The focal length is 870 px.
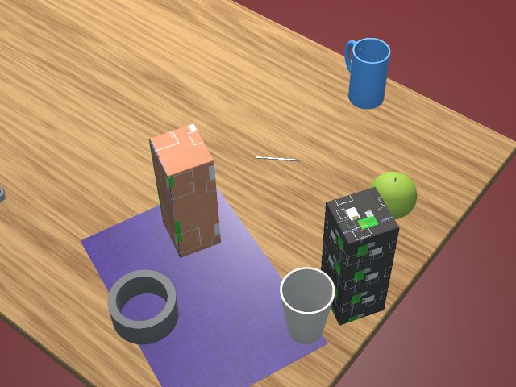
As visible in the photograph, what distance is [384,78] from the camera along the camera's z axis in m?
1.533

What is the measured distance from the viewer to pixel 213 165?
1245 mm

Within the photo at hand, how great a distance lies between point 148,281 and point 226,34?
602mm

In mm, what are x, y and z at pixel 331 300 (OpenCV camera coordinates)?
(102, 147, 1204)

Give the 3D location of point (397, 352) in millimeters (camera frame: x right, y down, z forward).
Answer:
(333, 379, 2079)

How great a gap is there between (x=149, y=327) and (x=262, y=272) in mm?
208

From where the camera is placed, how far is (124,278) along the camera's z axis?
1301mm

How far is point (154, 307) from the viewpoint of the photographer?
4.347ft

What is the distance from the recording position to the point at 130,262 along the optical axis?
1377 mm

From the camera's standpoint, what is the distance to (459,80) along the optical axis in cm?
264.3

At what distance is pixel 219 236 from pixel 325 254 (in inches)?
7.91

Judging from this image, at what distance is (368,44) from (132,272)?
585mm

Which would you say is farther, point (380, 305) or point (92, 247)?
point (92, 247)

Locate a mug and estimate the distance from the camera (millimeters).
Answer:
(367, 73), 1507 millimeters

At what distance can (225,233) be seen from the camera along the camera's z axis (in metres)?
1.409

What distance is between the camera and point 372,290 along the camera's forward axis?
125.6 centimetres

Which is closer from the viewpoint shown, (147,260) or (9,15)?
(147,260)
